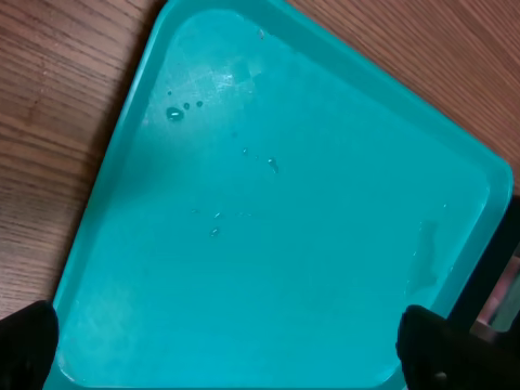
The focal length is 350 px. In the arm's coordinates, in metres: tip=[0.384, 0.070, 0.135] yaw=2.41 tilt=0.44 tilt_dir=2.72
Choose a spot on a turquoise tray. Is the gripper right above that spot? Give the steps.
Turquoise tray: pixel (299, 199)
Spot straight below the gripper: (133, 182)
Offset right in the picture ≈ 0.125 m
Offset up in the picture ≈ -0.029 m
Picture right, in the arm's axes = (cos(yaw), sin(yaw)) = (cos(2.41), sin(2.41)) = (-0.744, 0.668)
Picture up, in the arm's axes = (-sin(yaw), cos(yaw)) = (-0.668, -0.744)
Move = offset right × picture right + offset up × picture up = 0.125 × (-0.744, 0.668) + (-0.029) × (-0.668, -0.744) = (-0.074, 0.105) m
Target = tip + move = (0.384, 0.070) + (-0.074, 0.105) = (0.310, 0.175) m
Distance to move = √((-0.074)² + 0.105²) = 0.128 m
Lined up (within 0.02 m)? 0.128 ≥ 0.02, so no
